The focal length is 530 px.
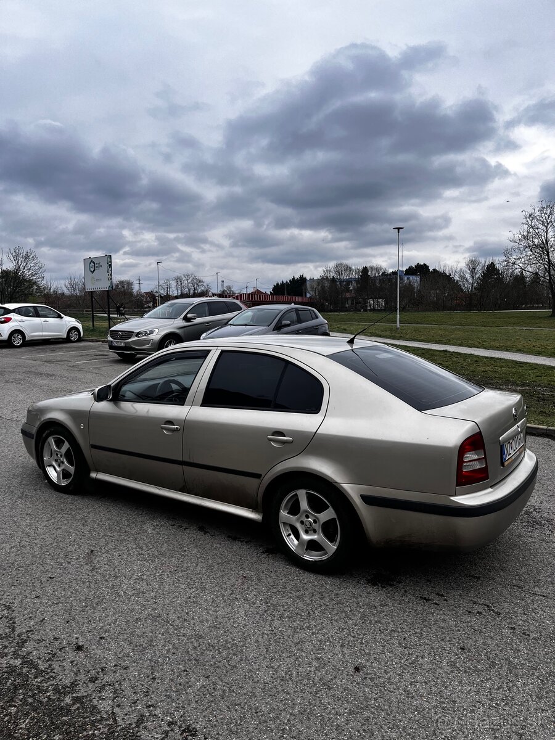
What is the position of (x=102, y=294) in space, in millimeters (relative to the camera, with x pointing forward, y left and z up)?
(73562, 24286, 10494)

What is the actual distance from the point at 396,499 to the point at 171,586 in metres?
1.43

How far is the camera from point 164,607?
294 cm

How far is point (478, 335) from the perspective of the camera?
933 inches

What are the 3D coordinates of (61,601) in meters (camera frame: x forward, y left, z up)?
(2.99, 1.22, -1.31)

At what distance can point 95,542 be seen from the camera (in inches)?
148

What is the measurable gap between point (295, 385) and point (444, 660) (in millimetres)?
1744

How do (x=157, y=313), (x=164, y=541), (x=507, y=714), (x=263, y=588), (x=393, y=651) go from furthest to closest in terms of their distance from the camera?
(x=157, y=313) → (x=164, y=541) → (x=263, y=588) → (x=393, y=651) → (x=507, y=714)

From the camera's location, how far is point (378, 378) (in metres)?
3.40

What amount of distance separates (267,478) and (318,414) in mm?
535

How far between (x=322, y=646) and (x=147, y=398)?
7.73ft

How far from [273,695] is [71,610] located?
128 centimetres

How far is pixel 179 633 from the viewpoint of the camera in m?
2.71

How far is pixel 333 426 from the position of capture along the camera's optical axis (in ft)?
10.5

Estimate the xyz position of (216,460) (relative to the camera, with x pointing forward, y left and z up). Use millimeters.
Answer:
(3658, 424, -624)

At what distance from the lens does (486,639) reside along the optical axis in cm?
266

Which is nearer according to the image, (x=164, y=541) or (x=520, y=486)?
(x=520, y=486)

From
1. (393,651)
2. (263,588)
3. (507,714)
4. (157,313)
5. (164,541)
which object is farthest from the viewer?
(157,313)

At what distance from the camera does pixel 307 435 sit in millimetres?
3240

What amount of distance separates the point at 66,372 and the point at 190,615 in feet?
35.3

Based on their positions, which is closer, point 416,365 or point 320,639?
point 320,639

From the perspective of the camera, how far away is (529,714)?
216cm

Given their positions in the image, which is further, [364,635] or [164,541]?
[164,541]
